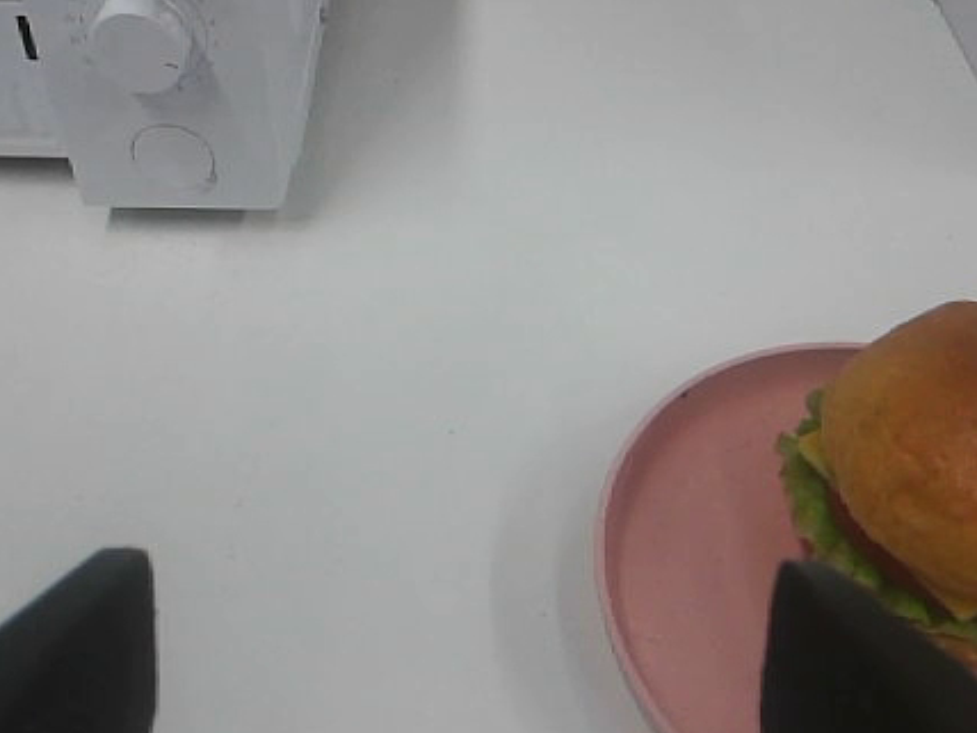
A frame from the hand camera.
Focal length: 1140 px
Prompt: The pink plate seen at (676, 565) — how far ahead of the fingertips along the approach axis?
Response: ~233mm

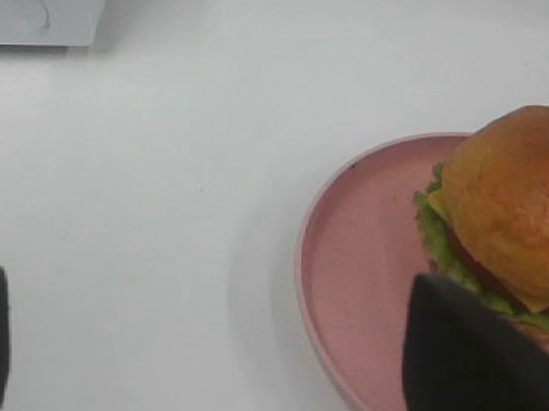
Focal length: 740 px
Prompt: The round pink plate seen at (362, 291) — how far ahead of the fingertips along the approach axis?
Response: ~226mm

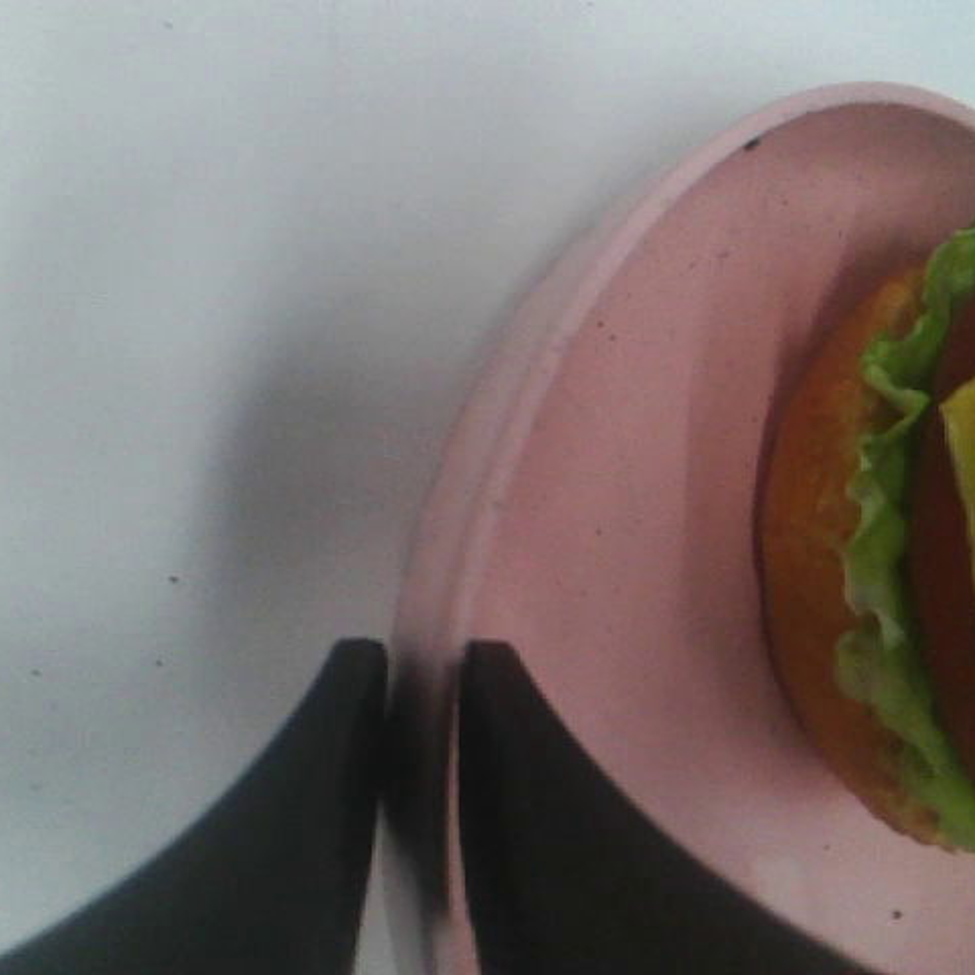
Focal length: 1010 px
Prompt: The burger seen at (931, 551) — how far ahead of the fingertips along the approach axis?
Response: ~27mm

